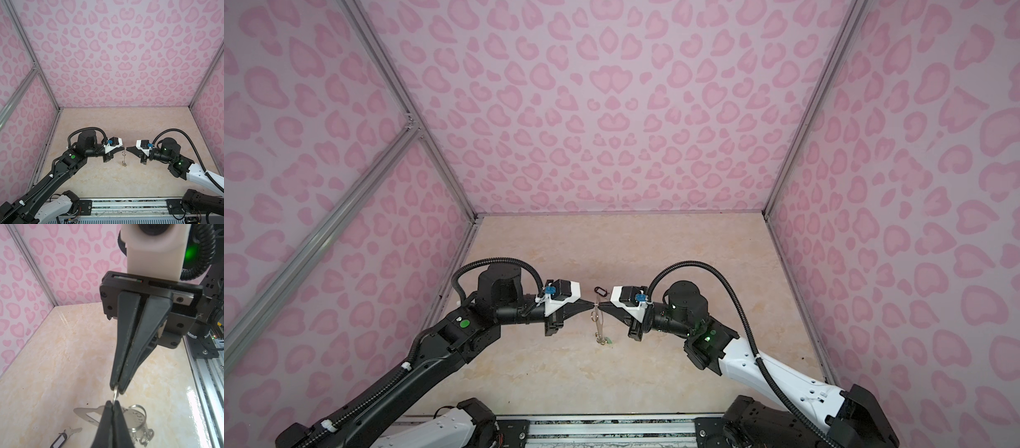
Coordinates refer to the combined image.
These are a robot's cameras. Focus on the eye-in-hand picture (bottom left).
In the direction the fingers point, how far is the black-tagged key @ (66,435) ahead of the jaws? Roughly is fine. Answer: 124 mm.
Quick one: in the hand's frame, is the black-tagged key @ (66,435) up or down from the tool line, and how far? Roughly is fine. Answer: 276 mm down.
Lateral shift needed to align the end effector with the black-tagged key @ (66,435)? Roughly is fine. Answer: 115 mm to the left.
